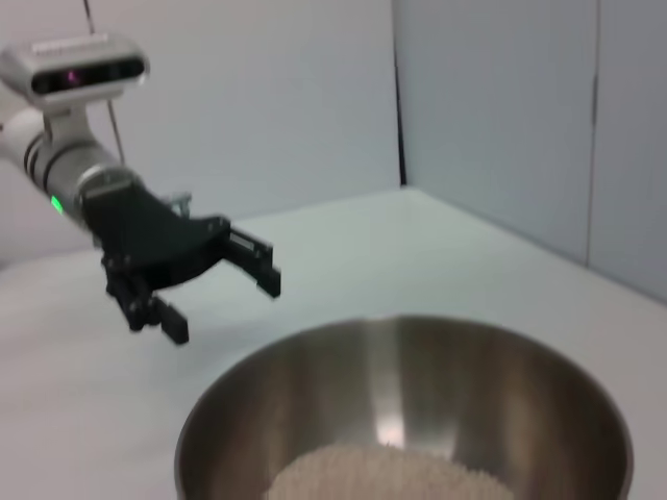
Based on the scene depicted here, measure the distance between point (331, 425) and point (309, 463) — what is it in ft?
0.095

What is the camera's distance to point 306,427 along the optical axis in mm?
409

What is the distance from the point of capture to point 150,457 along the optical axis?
43.8 cm

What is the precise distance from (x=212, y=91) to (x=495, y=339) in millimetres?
568

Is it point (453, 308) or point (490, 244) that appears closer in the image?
point (453, 308)

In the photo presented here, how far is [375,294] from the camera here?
25.46 inches

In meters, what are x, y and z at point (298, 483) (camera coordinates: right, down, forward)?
(-0.027, 0.148, 0.403)

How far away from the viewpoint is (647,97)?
0.533 metres

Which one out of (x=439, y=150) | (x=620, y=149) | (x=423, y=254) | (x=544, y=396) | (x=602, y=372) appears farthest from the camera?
(x=439, y=150)

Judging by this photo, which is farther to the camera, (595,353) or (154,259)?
(595,353)

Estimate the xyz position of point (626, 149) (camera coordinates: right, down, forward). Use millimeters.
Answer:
(255, -91, 568)

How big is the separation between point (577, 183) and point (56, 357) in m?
0.526

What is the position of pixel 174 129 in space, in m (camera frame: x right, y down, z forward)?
(-0.215, -0.158, 0.821)

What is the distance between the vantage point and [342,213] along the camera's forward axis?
2.946ft

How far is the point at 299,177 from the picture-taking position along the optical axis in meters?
0.912

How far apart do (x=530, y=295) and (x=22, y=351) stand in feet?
1.588

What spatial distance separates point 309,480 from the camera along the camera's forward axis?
40.5 cm

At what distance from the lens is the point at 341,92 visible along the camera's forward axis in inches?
35.05

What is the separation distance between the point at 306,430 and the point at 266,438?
0.031 m

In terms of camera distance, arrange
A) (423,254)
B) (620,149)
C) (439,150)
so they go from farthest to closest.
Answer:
(439,150)
(423,254)
(620,149)

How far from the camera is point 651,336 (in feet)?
1.736

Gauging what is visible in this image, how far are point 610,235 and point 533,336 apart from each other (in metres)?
0.148

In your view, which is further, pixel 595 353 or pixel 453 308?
pixel 453 308
